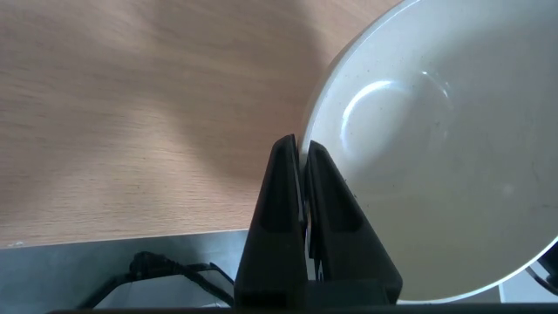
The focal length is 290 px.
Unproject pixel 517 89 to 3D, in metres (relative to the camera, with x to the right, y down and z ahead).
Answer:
(0.137, -0.041, 0.161)

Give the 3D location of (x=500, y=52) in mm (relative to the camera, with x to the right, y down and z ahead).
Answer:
(121, -59, 153)

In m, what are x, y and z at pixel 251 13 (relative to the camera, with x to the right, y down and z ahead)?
(-0.016, -0.087, 0.167)

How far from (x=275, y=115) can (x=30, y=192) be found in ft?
0.378

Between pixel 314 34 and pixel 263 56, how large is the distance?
5.3cm

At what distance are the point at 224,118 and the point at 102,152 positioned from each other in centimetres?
5.7

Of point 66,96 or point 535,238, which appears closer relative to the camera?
point 66,96

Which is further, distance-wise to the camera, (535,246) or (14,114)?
(535,246)

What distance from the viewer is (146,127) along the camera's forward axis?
122mm

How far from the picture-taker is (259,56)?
0.545ft

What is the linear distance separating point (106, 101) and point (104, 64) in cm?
1.6

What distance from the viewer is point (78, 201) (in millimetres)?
104

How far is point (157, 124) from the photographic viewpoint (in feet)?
0.410

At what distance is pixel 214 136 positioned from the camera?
0.465 feet

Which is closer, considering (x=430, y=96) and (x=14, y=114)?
(x=14, y=114)

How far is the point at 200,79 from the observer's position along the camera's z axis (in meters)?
0.141

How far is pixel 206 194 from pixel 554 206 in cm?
19.2

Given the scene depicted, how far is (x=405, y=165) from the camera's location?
184 mm

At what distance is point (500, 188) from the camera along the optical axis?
176 millimetres

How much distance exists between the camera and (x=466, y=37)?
5.86 inches
